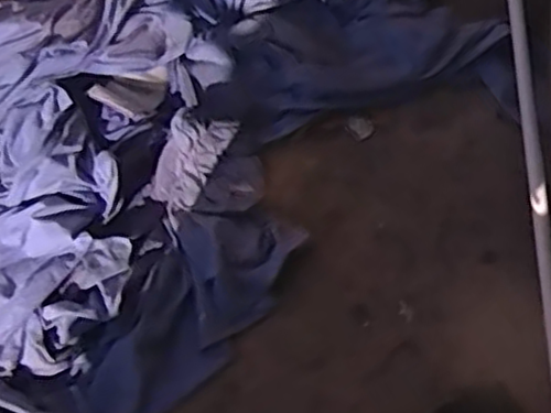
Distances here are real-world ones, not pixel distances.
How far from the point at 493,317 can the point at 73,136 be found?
556 mm

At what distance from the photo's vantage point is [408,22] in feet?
3.434

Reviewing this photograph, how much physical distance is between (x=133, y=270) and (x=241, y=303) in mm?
135

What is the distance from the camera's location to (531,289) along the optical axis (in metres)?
0.910

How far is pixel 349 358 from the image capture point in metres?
0.912

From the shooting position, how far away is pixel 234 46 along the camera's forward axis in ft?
3.456

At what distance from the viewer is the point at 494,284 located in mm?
920

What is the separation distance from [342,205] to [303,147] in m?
0.097

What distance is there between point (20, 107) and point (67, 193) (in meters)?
0.144

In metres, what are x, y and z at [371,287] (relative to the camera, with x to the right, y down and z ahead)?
(0.121, 0.102, 0.941)

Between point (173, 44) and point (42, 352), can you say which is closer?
point (42, 352)

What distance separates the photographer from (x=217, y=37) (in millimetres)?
1055

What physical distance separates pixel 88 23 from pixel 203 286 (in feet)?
1.263

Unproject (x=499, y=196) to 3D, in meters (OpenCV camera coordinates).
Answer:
(0.290, -0.013, 0.961)

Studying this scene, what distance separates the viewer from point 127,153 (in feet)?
3.234

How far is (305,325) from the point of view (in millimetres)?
933

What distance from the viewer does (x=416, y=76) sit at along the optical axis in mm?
1024

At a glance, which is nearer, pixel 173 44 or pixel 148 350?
pixel 148 350

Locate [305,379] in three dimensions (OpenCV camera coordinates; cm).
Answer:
(3.7, 20.8, 90.6)

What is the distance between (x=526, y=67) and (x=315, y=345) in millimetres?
454

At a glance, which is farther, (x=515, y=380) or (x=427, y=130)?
(x=427, y=130)
